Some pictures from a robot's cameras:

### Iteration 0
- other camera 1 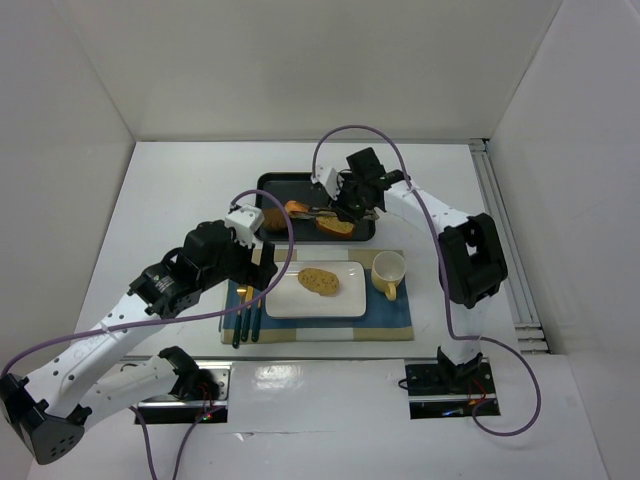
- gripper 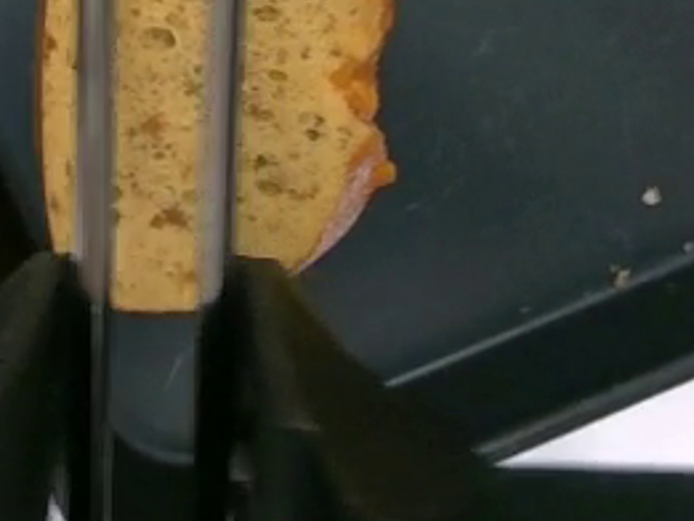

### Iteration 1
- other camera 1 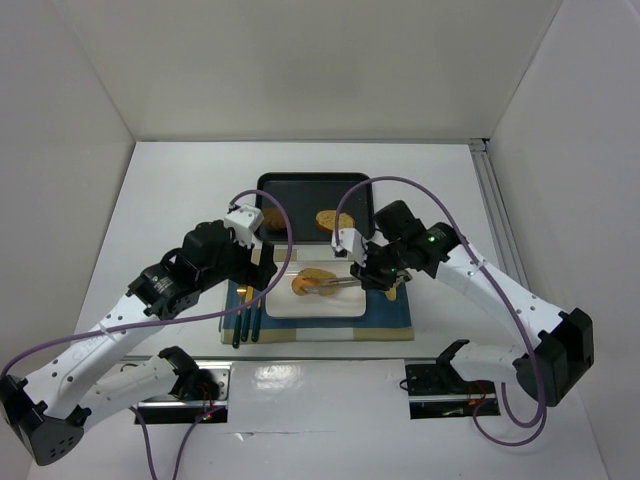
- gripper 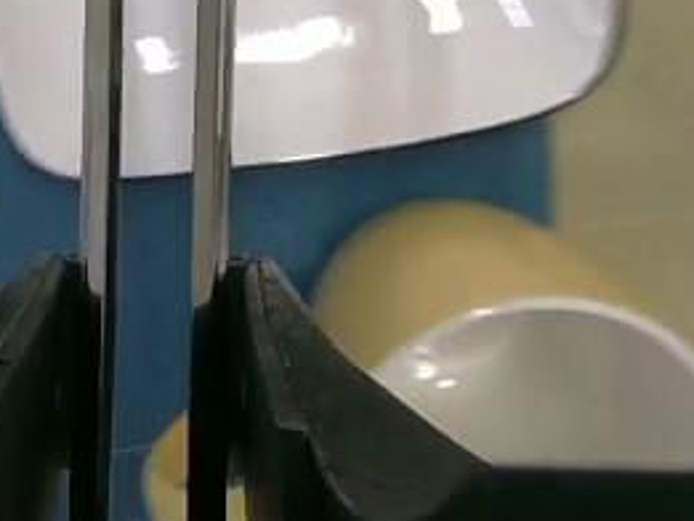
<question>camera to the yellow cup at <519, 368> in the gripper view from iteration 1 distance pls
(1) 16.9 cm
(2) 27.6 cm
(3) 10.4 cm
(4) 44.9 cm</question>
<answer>2</answer>
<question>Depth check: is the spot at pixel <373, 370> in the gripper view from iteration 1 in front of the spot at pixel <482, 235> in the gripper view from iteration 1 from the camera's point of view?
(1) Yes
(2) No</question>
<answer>1</answer>
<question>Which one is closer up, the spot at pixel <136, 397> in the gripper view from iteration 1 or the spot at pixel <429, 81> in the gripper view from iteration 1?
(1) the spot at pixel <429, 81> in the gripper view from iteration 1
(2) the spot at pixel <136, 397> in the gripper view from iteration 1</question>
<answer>1</answer>
